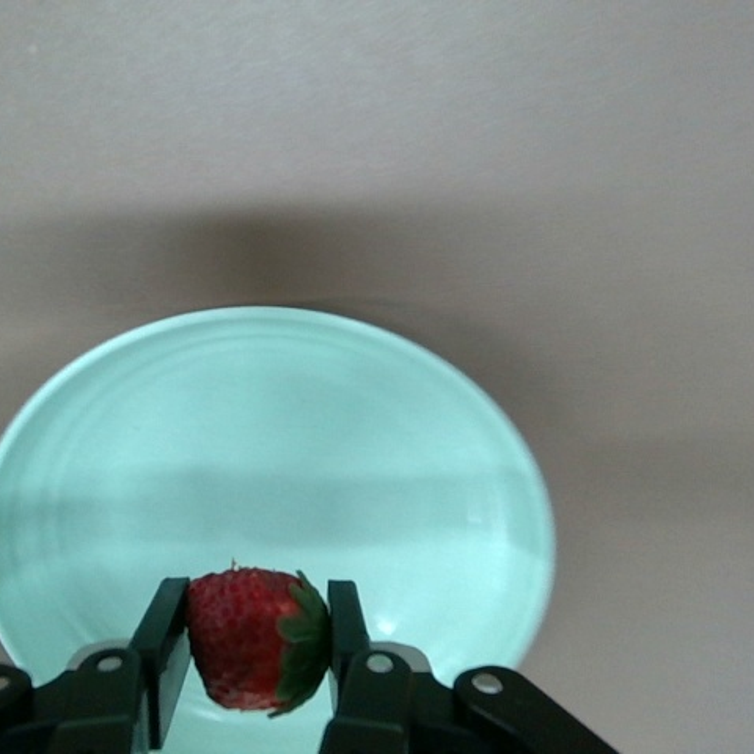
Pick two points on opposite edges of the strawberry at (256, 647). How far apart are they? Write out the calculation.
Real span: about 2.9 cm
Opposite edges: (251, 708), (263, 571)
Span in the image = sqrt((263 - 251)^2 + (708 - 571)^2) = 138 px
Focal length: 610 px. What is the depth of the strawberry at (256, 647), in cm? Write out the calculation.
Depth = focal length * real span / span in the image = 610 * 2.9 / 138 = 12.8 cm
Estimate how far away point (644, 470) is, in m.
0.23
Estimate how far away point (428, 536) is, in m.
0.23
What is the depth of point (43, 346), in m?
0.21
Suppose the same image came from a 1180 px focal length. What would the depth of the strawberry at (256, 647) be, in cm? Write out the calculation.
Depth = focal length * real span / span in the image = 1180 * 2.9 / 138 = 24.8 cm
